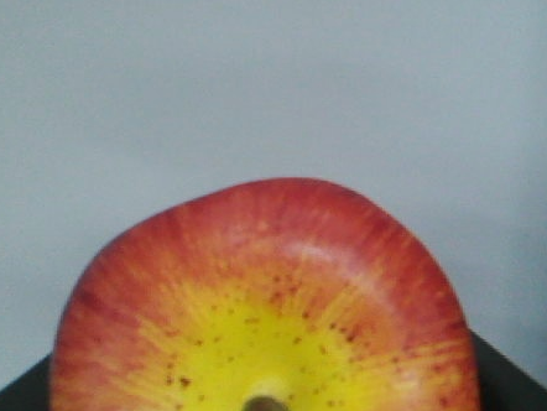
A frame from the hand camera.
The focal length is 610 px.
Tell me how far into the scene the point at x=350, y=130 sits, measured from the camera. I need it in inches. 8.2in
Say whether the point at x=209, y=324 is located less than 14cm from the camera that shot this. yes
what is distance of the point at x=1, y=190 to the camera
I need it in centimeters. 23.8cm
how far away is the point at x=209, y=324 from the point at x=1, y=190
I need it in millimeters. 183mm
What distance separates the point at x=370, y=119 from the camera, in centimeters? 20.5cm
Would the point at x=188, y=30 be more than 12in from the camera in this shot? no
